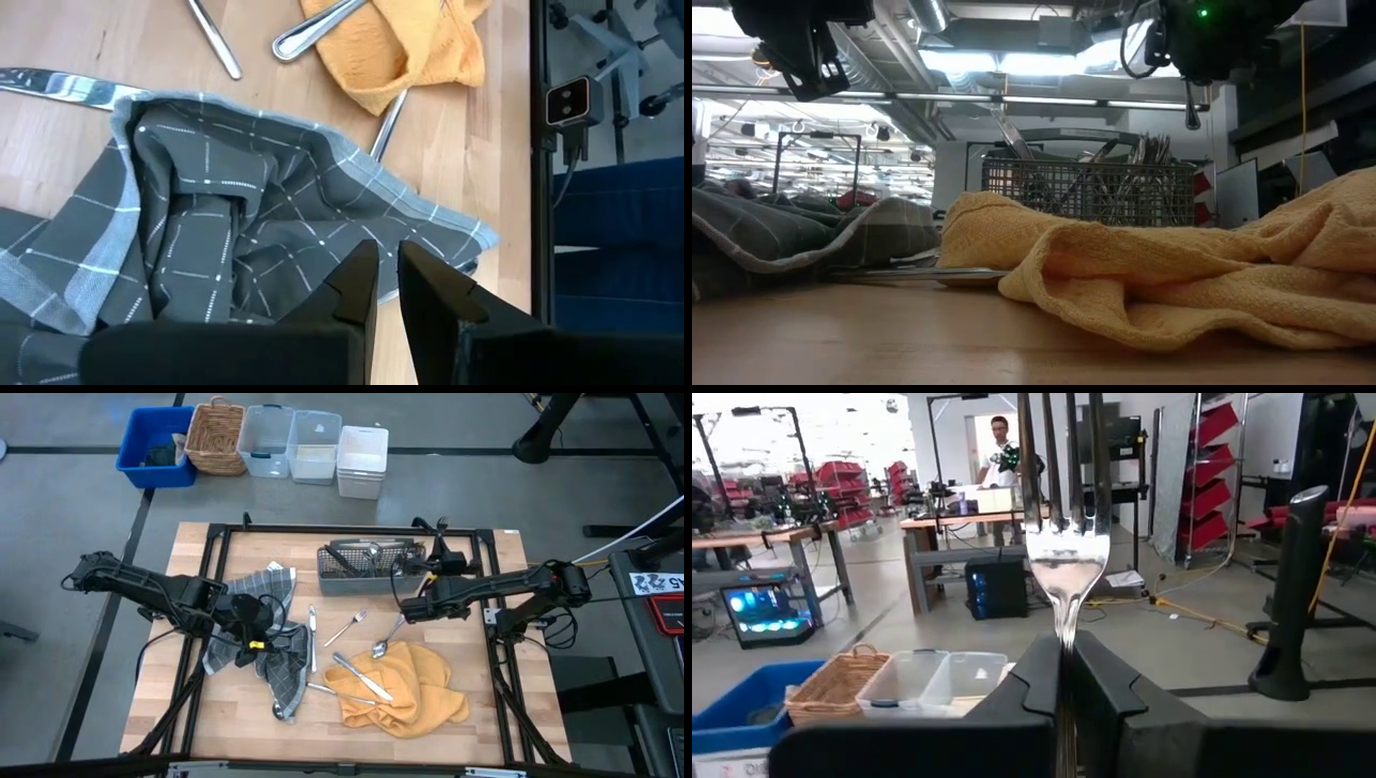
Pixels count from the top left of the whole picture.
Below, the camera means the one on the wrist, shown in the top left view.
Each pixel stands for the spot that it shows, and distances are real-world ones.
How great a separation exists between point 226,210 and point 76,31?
0.16 metres

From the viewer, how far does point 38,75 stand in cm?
20.6

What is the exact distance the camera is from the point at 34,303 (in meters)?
0.17

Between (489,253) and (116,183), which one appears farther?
(489,253)

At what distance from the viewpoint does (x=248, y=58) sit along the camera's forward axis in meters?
0.26

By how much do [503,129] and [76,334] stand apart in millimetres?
381

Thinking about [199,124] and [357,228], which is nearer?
[199,124]

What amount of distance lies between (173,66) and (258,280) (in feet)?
0.52

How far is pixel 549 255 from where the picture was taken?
1.164 ft

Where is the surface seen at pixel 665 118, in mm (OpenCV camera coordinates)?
(1899, -460, 2025)

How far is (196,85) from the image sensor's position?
244 millimetres

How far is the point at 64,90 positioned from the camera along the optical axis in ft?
0.69

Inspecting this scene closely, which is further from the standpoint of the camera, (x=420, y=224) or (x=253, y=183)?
(x=420, y=224)

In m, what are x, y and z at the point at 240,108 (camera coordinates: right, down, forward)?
(-0.060, -0.050, 0.199)

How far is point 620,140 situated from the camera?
1.83m

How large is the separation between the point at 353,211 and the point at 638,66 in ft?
7.71

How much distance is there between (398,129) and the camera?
306 millimetres

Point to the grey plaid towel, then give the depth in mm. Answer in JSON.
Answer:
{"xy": [246, 235], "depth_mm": 214}
